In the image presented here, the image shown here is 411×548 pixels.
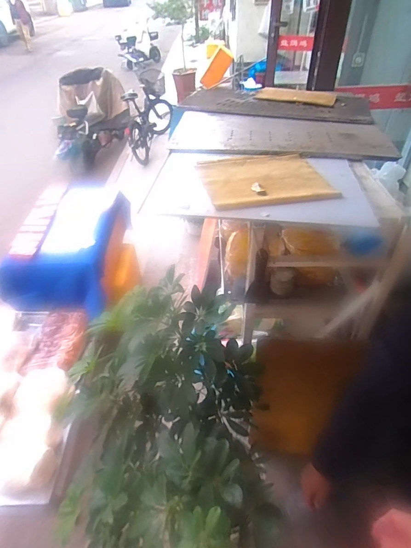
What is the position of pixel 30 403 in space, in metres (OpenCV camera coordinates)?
(-0.721, 0.534, 1.377)

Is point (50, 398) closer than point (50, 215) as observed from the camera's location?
Yes

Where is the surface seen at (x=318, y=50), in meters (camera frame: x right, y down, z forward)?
(0.552, -1.092, 1.640)

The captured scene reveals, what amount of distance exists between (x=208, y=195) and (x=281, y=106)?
33.27 inches

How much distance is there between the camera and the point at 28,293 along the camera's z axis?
5.677ft

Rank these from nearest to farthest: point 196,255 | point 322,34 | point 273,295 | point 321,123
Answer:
point 273,295 < point 321,123 < point 322,34 < point 196,255

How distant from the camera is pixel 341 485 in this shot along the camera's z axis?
1.207 meters

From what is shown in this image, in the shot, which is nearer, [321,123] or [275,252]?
[275,252]

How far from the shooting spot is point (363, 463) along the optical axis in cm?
115.9

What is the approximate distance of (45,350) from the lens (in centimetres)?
150.9

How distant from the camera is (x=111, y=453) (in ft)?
2.626

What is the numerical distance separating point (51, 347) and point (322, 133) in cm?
144.5

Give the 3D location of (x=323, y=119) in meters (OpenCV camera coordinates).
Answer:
(0.473, -0.616, 1.339)

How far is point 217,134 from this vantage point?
1208 mm

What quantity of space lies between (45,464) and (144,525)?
28.57 inches

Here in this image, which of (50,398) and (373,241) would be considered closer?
(373,241)

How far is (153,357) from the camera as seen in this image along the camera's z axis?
853 mm

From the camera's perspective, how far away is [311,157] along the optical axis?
3.670ft

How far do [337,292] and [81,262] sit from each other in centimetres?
120.7

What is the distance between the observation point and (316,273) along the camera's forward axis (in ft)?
3.805

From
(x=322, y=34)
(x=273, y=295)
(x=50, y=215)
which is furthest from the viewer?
(x=50, y=215)

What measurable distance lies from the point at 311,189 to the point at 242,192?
0.196m

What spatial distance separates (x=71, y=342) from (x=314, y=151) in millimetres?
1302
